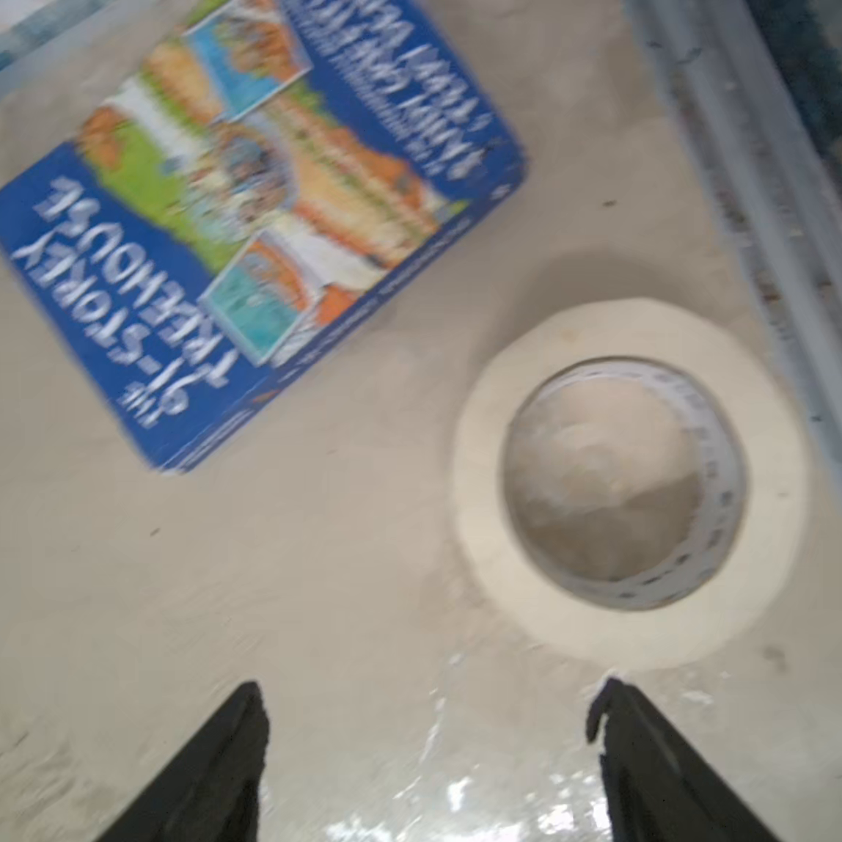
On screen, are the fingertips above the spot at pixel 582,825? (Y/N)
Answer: Y.
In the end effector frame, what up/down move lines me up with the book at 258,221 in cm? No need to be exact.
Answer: Up 7 cm.
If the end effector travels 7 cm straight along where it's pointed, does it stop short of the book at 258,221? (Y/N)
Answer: Y.
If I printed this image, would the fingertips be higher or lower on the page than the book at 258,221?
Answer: Lower.
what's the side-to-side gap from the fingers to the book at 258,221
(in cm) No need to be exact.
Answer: Left 8 cm.
